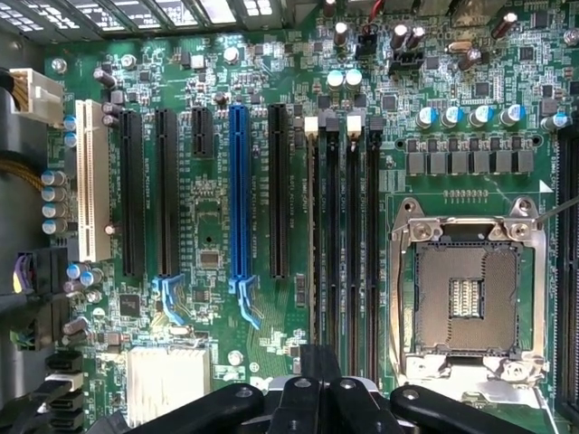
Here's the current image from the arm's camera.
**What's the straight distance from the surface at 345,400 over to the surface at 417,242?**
distance from the surface at 345,400 to the surface at 417,242 is roughly 11.1 centimeters

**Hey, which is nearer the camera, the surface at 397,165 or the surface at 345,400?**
Comparing how far the surface at 397,165 and the surface at 345,400 are from the camera, the nearer is the surface at 345,400.

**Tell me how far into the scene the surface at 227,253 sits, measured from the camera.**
Measured from the camera, the surface at 227,253 is 19.7 centimeters away.

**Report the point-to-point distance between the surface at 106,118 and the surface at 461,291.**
Taking depth into account, the surface at 106,118 and the surface at 461,291 are 20.8 centimeters apart.

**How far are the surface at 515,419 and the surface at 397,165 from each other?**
A string stretched from the surface at 515,419 to the surface at 397,165 would measure 14.6 centimeters.

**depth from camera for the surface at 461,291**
The distance from the camera to the surface at 461,291 comes out to 18.2 centimeters.

